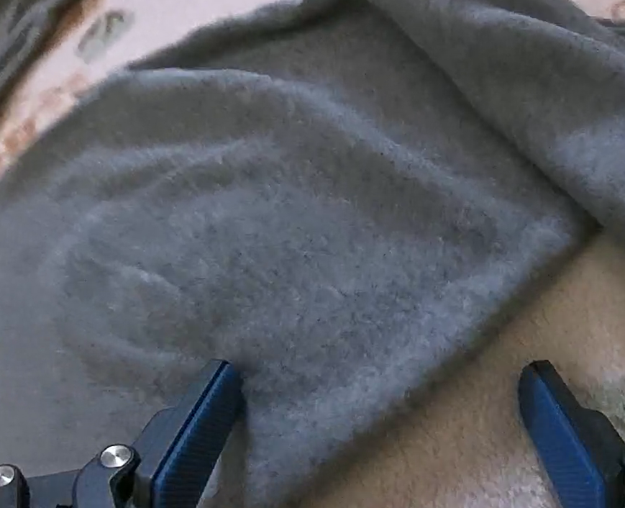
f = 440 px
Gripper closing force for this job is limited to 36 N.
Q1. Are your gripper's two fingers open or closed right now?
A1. The two fingers are open, with a wide gap between them.

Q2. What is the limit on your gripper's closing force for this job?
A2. 36 N

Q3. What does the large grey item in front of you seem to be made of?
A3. Soft, fuzzy fabric

Q4. From the camera, how far is the spot at (311, 208) in centimetres? Tell me briefly.
A4. Somewhere near 13.0cm.

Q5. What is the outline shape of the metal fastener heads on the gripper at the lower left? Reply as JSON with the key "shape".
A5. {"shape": "round"}

